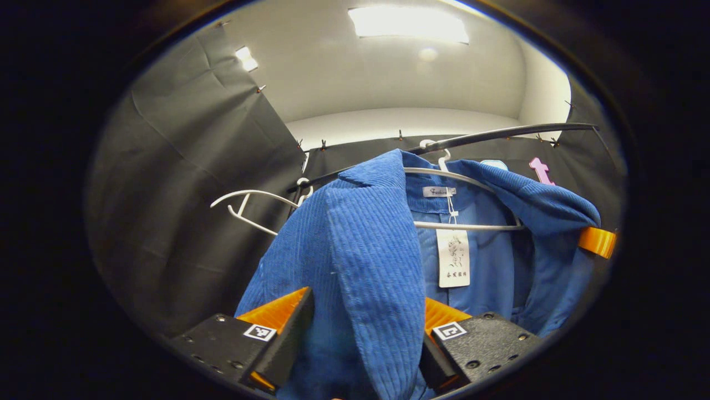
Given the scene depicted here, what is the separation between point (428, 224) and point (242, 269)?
0.72 metres

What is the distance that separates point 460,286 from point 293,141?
123.7 centimetres

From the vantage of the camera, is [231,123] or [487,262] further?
[231,123]

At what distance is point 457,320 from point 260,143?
100.3 cm

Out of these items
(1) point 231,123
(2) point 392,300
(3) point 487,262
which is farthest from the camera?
(1) point 231,123

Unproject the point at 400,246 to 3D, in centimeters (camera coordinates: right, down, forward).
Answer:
(2.5, 2.7, 9.0)

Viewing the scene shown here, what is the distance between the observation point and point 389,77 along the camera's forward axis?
139.4 centimetres

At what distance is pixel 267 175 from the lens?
84.0 cm

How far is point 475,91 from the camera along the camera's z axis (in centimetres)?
132.4

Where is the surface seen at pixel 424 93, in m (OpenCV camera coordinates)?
(0.798, -1.403, 1.555)

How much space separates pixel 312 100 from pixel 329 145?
983 mm

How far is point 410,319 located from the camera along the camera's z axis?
0.204 feet

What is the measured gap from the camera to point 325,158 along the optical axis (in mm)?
1189

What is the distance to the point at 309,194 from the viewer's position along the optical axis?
18.59 inches

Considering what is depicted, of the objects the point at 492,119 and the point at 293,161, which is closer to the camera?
the point at 293,161

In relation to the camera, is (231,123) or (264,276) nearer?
(264,276)

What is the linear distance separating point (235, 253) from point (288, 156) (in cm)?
73.7

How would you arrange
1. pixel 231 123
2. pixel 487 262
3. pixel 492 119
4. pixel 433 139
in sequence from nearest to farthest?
pixel 487 262
pixel 231 123
pixel 433 139
pixel 492 119

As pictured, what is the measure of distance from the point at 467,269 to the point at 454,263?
2.5cm

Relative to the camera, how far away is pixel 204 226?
46.0 cm

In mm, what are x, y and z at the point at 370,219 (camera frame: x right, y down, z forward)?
(10, 12, 102)

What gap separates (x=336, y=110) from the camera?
74.63 inches

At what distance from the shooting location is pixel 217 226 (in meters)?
0.52
